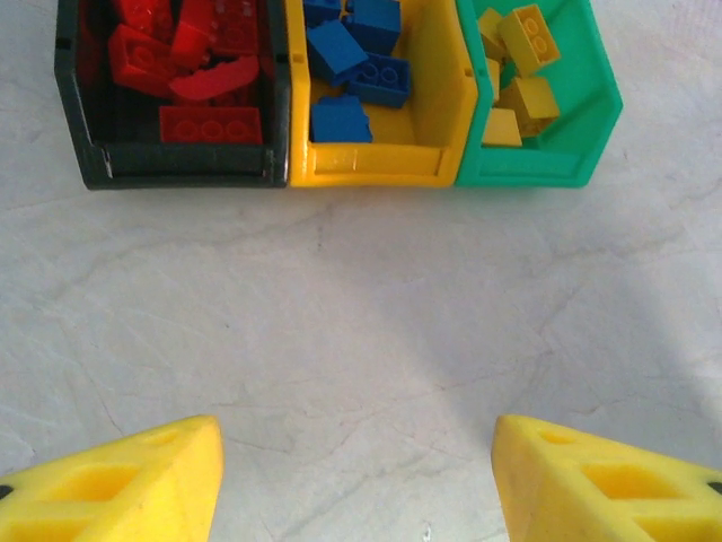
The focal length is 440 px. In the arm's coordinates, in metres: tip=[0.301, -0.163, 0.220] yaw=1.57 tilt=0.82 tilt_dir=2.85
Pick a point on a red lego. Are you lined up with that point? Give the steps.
Red lego: pixel (184, 124)
Where the gripper would land, going straight down: (264, 428)
Error right in the picture ≈ -0.065 m
Error up in the picture ≈ 0.189 m
Picture right, in the arm's axes = (cos(yaw), sin(yaw)) = (cos(1.57), sin(1.57)) = (0.001, 1.000)
Picture up, in the arm's axes = (-sin(yaw), cos(yaw)) = (-1.000, 0.001)
Move = error right × picture right + error up × picture up = -0.065 × (0.001, 1.000) + 0.189 × (-1.000, 0.001) = (-0.189, -0.065) m
Target = tip + move = (0.301, -0.163) + (-0.189, -0.065) = (0.112, -0.228) m
Distance to move = √((-0.189)² + (-0.065)²) = 0.200 m
Lined up (within 0.02 m)? 0.200 ≥ 0.02, so no
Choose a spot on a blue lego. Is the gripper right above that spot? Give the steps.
Blue lego: pixel (381, 84)
Where the gripper would land, going straight down: (264, 428)
Error right in the picture ≈ 0.073 m
Error up in the picture ≈ 0.250 m
Picture right, in the arm's axes = (cos(yaw), sin(yaw)) = (cos(1.57), sin(1.57)) = (0.001, 1.000)
Picture up, in the arm's axes = (-sin(yaw), cos(yaw)) = (-1.000, 0.001)
Move = error right × picture right + error up × picture up = 0.073 × (0.001, 1.000) + 0.250 × (-1.000, 0.001) = (-0.250, 0.073) m
Target = tip + move = (0.301, -0.163) + (-0.250, 0.073) = (0.051, -0.090) m
Distance to move = √((-0.250)² + 0.073²) = 0.260 m
Lined up (within 0.02 m)? 0.260 ≥ 0.02, so no
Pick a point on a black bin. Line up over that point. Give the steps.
Black bin: pixel (121, 153)
Where the gripper would land, going straight down: (264, 428)
Error right in the picture ≈ -0.094 m
Error up in the picture ≈ 0.153 m
Picture right, in the arm's axes = (cos(yaw), sin(yaw)) = (cos(1.57), sin(1.57)) = (0.001, 1.000)
Picture up, in the arm's axes = (-sin(yaw), cos(yaw)) = (-1.000, 0.001)
Move = error right × picture right + error up × picture up = -0.094 × (0.001, 1.000) + 0.153 × (-1.000, 0.001) = (-0.153, -0.094) m
Target = tip + move = (0.301, -0.163) + (-0.153, -0.094) = (0.148, -0.257) m
Distance to move = √((-0.153)² + (-0.094)²) = 0.180 m
Lined up already (within 0.02 m)? 0.180 ≥ 0.02, so no
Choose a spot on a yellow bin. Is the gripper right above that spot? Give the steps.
Yellow bin: pixel (437, 115)
Where the gripper would land, going straight down: (264, 428)
Error right in the picture ≈ 0.108 m
Error up in the picture ≈ 0.214 m
Picture right, in the arm's axes = (cos(yaw), sin(yaw)) = (cos(1.57), sin(1.57)) = (0.001, 1.000)
Picture up, in the arm's axes = (-sin(yaw), cos(yaw)) = (-1.000, 0.001)
Move = error right × picture right + error up × picture up = 0.108 × (0.001, 1.000) + 0.214 × (-1.000, 0.001) = (-0.214, 0.108) m
Target = tip + move = (0.301, -0.163) + (-0.214, 0.108) = (0.087, -0.055) m
Distance to move = √((-0.214)² + 0.108²) = 0.240 m
Lined up (within 0.02 m)? 0.240 ≥ 0.02, so no
